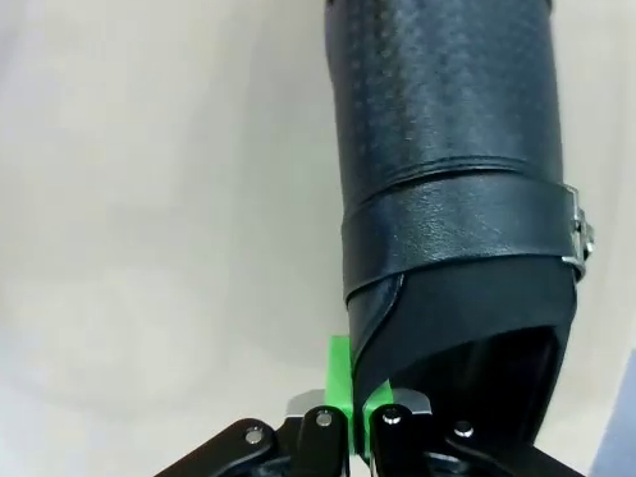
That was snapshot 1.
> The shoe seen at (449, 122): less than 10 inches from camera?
yes
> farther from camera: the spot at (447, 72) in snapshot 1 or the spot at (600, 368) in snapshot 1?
The spot at (600, 368) in snapshot 1, by depth.
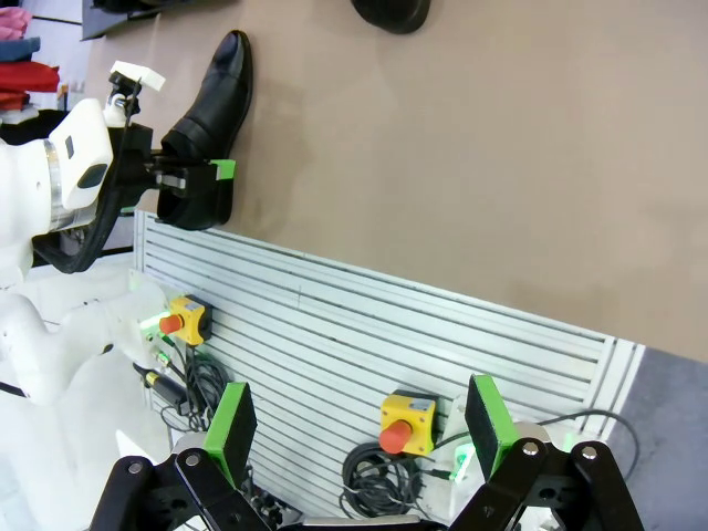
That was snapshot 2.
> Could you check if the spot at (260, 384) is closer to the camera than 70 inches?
yes
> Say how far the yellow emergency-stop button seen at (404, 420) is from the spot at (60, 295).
42.0 inches
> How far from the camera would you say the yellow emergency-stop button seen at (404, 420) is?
21.3 inches.
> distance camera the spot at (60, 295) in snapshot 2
38.8 inches, roughly.
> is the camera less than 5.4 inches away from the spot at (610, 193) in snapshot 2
no
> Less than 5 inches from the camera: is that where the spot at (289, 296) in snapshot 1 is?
no
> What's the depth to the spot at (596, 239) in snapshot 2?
12.7 inches or so.
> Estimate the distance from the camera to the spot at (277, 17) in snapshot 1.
It's about 7.6 inches away.
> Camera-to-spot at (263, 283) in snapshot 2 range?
The camera is 27.9 inches from the spot at (263, 283) in snapshot 2.
